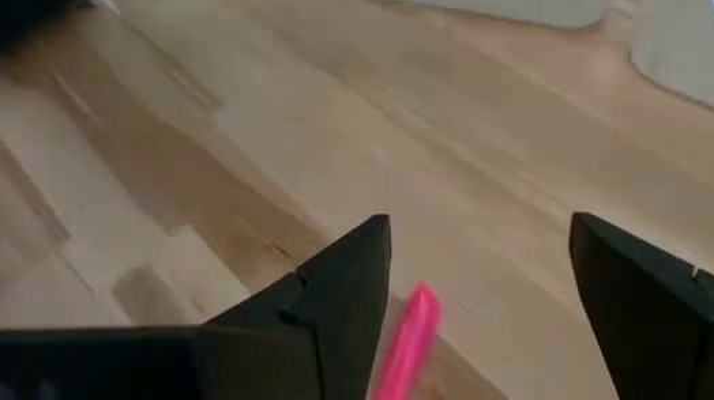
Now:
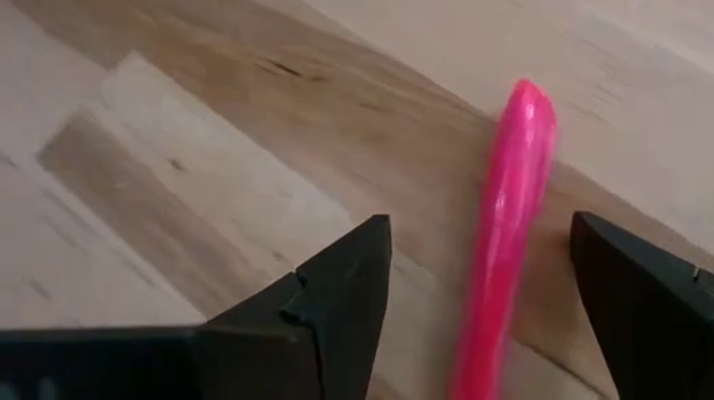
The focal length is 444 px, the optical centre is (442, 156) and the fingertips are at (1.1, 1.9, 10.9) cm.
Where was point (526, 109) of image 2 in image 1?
[422, 305]
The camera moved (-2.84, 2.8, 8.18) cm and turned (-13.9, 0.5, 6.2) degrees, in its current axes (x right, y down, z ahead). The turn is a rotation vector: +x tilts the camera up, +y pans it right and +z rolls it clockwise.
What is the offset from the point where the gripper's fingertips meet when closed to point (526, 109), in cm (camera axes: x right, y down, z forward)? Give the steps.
Match in image 1: (422, 305)
Lens distortion: small
Without the rotation = (422, 305) rotated by (13.9, -0.5, -6.2) degrees = (429, 194)
Disparity in x = 429 - 526 = -97 px
Pixels from centre = 429 - 442 = -13 px
Depth = (focal length * move right - pixels from centre * move ahead) / disparity = (444 * (-2.84) - (-13) * 8.18) / (-97) = (-1260.96 - (-106.34)) / (-97) = -1154.62 / (-97) = 11.9 cm
Right of the camera = (x - centre x) * depth / focal length = (526 - 442) * 11.9 / 444 = 2.3 cm
Down from the camera = (y - centre y) * depth / focal length = (109 - 156) * 11.9 / 444 = -1.3 cm
Offset = (right, down, depth) - fingertips = (2.3, -1.3, 11.9) - (1.1, 1.9, 10.9) = (1.2, -3.2, 1.0) cm
Is that point where the fingertips would close? no
